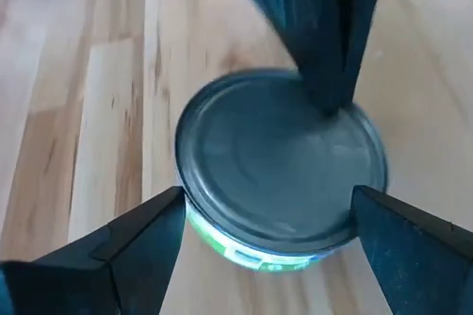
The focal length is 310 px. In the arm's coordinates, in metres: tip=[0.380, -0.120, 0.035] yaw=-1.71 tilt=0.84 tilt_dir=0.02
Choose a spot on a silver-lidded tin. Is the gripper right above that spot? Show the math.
Silver-lidded tin: at (273, 160)
Going straight down, the gripper lands at: (273, 203)
Error right in the image ≈ 0.001 m
Error up in the image ≈ 0.016 m
Image right, in the arm's axes = (cos(yaw), sin(yaw)) = (cos(-1.71), sin(-1.71)) = (-0.139, -0.990)
Image up, in the arm's axes = (-sin(yaw), cos(yaw)) = (0.990, -0.139)
Move = error right × image right + error up × image up = 0.001 × (-0.139, -0.990) + 0.016 × (0.990, -0.139) = (0.016, -0.003) m
New position = tip + move = (0.380, -0.120) + (0.016, -0.003) = (0.396, -0.123) m
Distance to move = √(0.016² + (-0.003)²) = 0.016 m
Lined up (within 0.02 m)? 0.016 < 0.02, so yes
